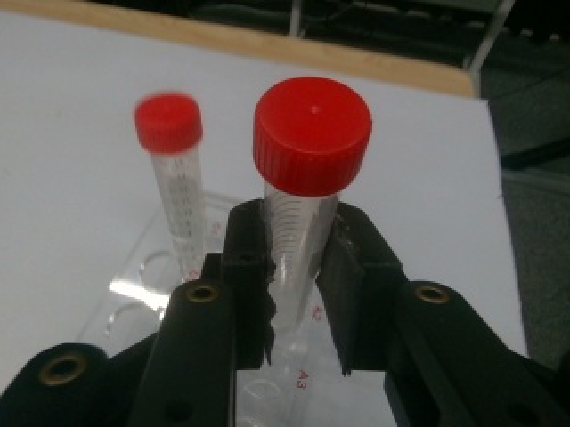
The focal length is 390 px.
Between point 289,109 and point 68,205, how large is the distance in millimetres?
241

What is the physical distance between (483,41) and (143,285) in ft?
5.410

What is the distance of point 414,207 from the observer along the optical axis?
27.5 cm

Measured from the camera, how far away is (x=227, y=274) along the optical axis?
7.7 cm

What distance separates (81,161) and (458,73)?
398 mm

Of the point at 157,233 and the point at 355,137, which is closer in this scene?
the point at 355,137

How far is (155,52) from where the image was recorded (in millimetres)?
383

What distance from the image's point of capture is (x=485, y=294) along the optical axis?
0.770 feet

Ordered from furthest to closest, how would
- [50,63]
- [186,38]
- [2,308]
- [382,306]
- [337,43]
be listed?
[337,43]
[186,38]
[50,63]
[2,308]
[382,306]

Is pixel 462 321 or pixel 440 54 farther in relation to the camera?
pixel 440 54

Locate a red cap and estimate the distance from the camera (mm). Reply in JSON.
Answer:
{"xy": [312, 134], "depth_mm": 53}

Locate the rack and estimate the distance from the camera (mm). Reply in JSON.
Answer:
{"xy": [146, 285], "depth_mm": 216}

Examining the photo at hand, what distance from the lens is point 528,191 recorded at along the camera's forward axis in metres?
1.214

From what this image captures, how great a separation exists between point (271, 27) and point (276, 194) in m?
1.898

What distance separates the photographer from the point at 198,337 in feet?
0.196

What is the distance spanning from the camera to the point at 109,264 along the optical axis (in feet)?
0.731

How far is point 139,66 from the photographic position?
0.363 m

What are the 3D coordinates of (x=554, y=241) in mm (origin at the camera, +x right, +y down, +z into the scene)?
(724, 74, 1095)

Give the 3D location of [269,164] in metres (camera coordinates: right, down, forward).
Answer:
(-0.002, -0.007, 0.056)
